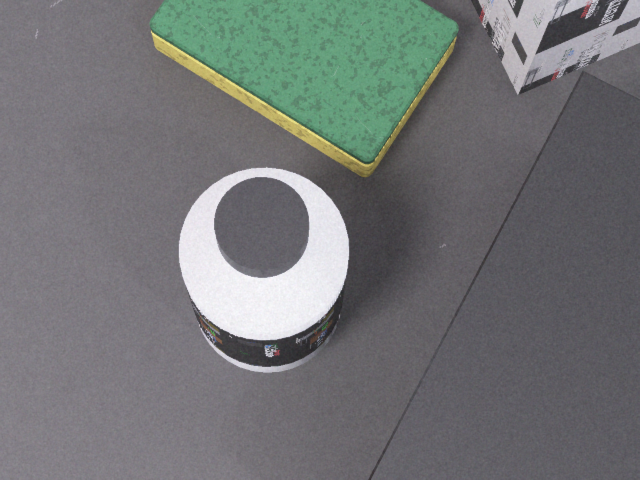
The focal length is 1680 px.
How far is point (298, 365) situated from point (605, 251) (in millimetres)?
142

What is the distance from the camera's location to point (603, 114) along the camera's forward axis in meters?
0.568

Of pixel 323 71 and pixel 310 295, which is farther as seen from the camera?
pixel 323 71

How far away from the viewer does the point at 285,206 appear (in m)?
0.528

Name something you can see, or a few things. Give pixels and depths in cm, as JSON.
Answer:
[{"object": "bottle", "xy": [265, 268], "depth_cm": 52.3}]

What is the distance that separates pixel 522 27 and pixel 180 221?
0.500 ft

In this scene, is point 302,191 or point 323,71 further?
point 323,71

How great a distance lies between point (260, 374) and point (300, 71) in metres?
0.117

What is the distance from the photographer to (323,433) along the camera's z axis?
0.640 metres

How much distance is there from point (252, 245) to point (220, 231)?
1.1 cm

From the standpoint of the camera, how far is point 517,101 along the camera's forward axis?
26.40 inches

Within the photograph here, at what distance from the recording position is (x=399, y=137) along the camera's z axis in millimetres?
667

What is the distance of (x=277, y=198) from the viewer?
0.528 meters

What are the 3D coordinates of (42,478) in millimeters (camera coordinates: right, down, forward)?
(-105, 90, 635)

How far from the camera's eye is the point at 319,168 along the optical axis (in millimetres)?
663

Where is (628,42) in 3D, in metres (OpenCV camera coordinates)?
(0.123, -0.079, 0.667)

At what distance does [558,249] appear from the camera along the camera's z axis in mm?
557
